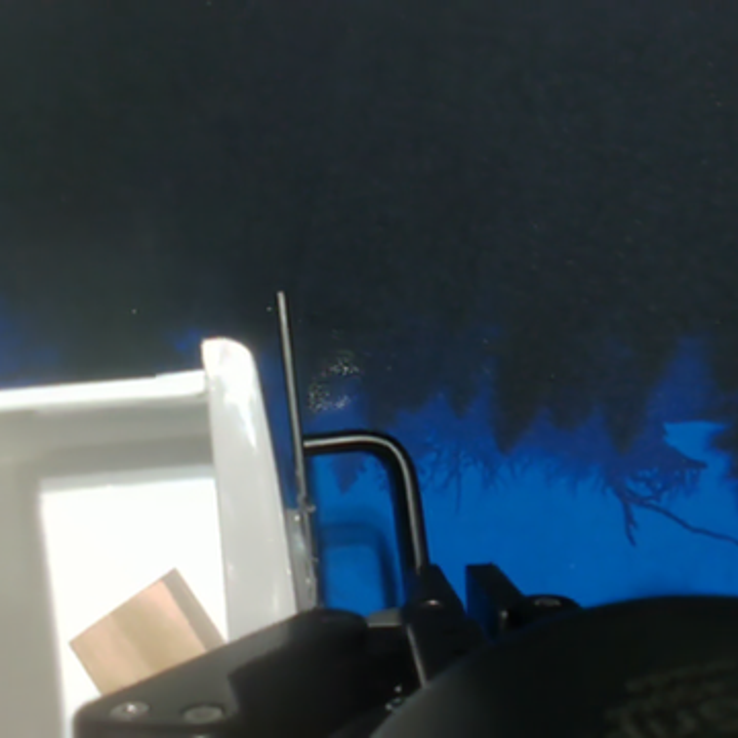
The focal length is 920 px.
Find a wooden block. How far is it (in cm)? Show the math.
Pixel: (156, 632)
Endpoints: (93, 677), (199, 605)
Apparent span = √((199 − 93)² + (677 − 605)²) = 128 px
Real span ≈ 3.3 cm
Distance = focal length × real span ÷ apparent span = 920 × 3.3 ÷ 128 = 23.7 cm
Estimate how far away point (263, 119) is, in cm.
40.4
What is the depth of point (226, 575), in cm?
19.5
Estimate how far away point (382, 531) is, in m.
0.380
